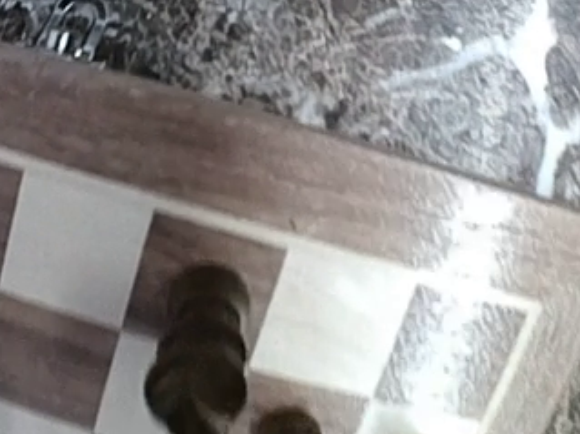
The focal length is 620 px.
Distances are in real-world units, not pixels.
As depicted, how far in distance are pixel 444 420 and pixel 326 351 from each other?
3.7cm

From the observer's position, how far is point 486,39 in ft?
0.509

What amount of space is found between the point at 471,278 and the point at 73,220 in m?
0.091

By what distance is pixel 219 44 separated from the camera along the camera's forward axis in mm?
151

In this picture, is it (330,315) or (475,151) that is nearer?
(330,315)

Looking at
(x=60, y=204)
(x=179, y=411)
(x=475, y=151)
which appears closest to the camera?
(x=179, y=411)

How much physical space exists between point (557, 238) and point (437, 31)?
60 mm

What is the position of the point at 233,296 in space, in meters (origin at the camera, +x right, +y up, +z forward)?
(-0.012, -0.017, 0.135)

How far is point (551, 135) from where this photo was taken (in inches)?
6.36

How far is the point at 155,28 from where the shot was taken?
149mm

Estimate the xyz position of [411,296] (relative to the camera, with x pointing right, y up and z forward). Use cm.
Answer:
(2.8, -1.8, 14.1)

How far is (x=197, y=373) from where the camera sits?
100mm

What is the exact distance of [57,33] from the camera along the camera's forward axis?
0.146 metres

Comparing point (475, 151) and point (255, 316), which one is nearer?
point (255, 316)

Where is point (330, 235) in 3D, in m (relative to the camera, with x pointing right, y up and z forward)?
(0.009, -0.004, 0.137)

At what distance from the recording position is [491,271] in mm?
142

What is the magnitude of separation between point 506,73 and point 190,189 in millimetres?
89

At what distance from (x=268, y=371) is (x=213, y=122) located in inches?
2.29

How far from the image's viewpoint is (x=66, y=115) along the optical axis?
0.418ft

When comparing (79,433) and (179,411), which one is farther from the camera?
(79,433)

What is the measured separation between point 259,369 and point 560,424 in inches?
4.18

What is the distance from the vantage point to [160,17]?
5.83 inches

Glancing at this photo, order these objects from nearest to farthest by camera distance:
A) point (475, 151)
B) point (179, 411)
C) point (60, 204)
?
point (179, 411), point (60, 204), point (475, 151)
